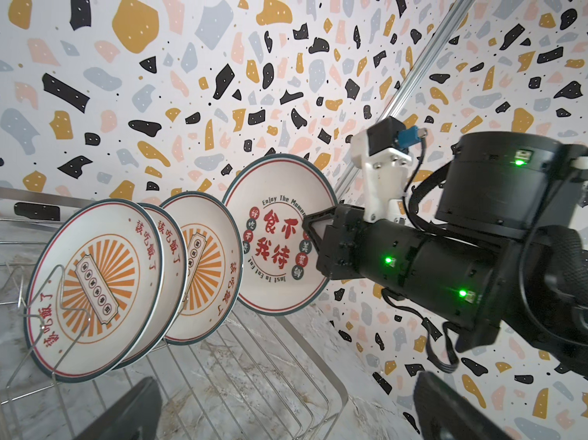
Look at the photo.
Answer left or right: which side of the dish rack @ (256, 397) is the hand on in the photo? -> Right.
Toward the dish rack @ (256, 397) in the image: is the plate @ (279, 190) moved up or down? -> Down.
